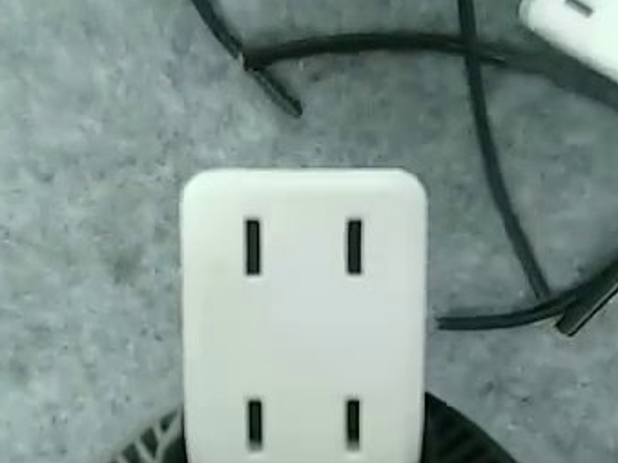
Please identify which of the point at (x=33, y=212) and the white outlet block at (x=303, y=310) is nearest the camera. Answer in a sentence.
Depth-wise, of the point at (x=33, y=212) and the white outlet block at (x=303, y=310), the nearer is the white outlet block at (x=303, y=310).
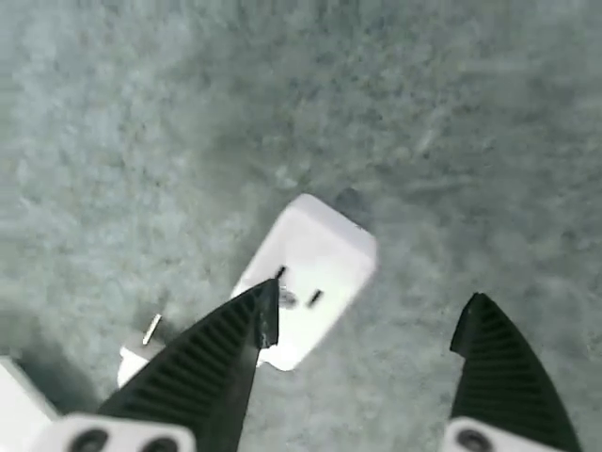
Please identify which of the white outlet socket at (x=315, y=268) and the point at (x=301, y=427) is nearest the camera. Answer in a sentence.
Depth-wise, of the white outlet socket at (x=315, y=268) and the point at (x=301, y=427), the nearer is the white outlet socket at (x=315, y=268).
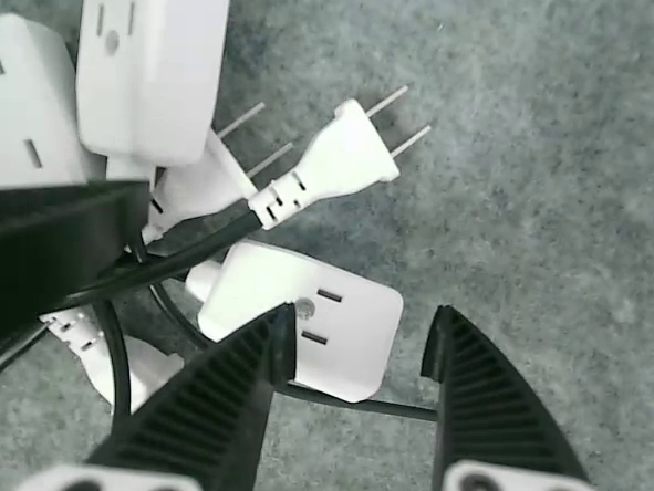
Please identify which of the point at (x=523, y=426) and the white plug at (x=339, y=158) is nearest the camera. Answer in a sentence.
Depth-wise, of the point at (x=523, y=426) and the white plug at (x=339, y=158), the nearer is the point at (x=523, y=426).
